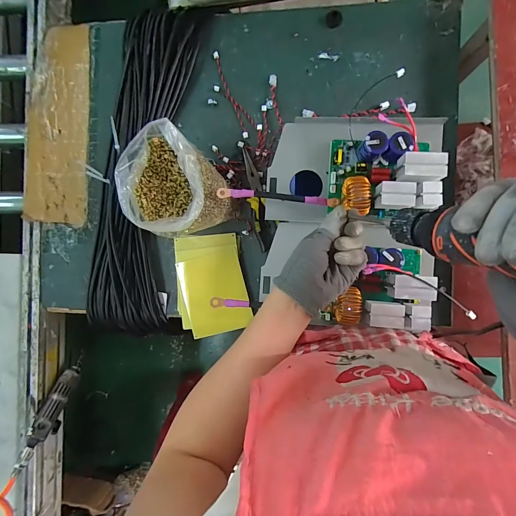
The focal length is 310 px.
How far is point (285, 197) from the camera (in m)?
0.489
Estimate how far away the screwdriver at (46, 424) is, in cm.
66.7
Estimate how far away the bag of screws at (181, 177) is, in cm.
54.2
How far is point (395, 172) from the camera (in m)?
0.417
